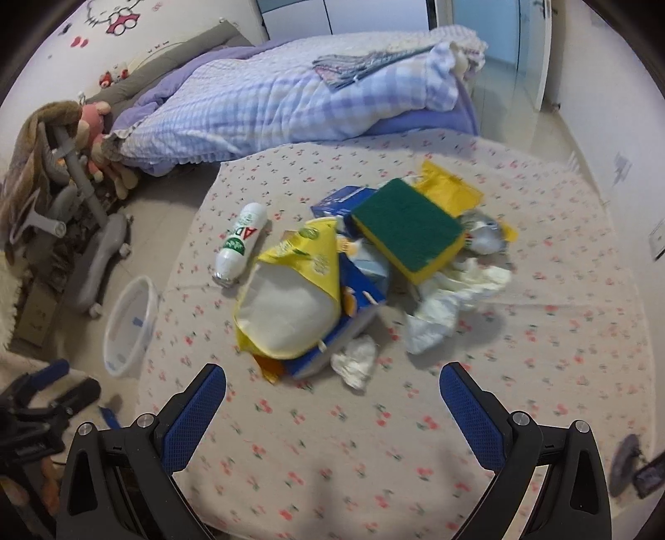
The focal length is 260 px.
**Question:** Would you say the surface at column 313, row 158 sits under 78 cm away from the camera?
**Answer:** yes

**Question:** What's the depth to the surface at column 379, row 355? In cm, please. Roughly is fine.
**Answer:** 23 cm

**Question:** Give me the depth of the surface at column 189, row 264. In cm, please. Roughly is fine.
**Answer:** 34 cm

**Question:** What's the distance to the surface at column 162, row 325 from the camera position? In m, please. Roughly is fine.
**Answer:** 0.30 m

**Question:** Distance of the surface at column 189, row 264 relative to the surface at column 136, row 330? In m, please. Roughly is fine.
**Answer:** 0.23 m

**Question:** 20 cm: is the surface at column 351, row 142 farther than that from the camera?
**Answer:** yes

